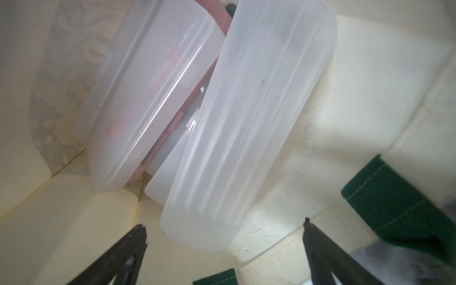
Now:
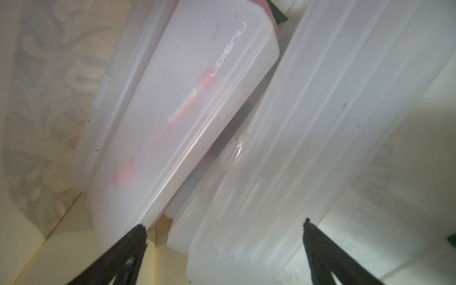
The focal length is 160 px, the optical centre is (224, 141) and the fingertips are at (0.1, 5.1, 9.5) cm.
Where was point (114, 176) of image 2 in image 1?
[109, 130]
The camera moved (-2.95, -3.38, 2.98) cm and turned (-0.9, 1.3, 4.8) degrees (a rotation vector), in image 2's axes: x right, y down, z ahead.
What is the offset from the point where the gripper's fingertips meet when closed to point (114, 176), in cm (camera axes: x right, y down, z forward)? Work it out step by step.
Match in image 1: (109, 130)
Lens distortion: small, but non-square pixels can throw off triangulation
Depth by eye: about 14.0 cm
Right of the camera: about -9.6 cm
Down from the camera: about 2.8 cm
From the fingertips = (right, down, depth) - fingertips = (-9.6, 2.8, 14.0) - (0.1, 5.1, 9.5) = (-9.7, -2.3, 4.5) cm
Would closing now pinch that exact spot? no
